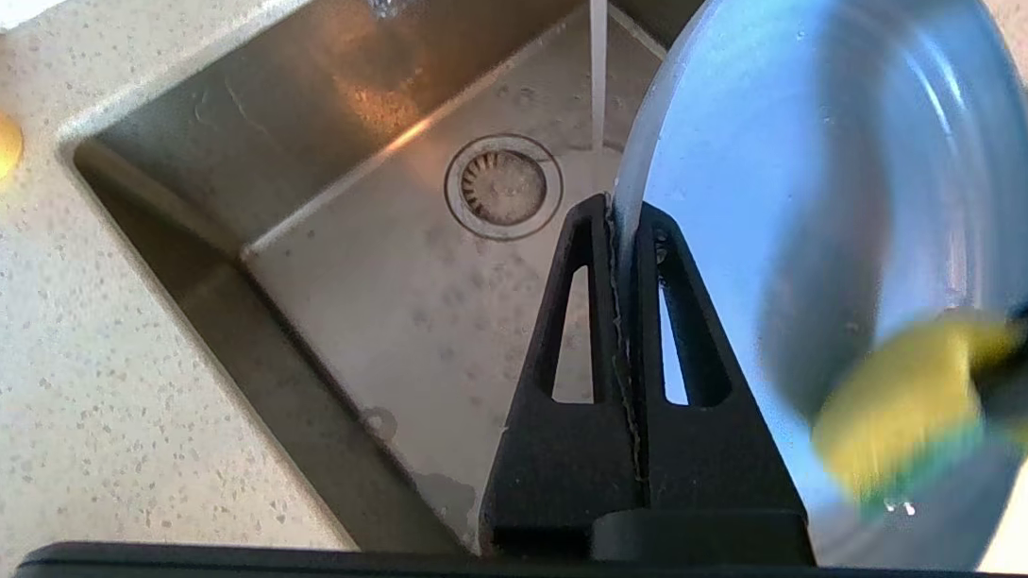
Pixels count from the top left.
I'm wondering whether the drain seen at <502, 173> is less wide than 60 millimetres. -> no
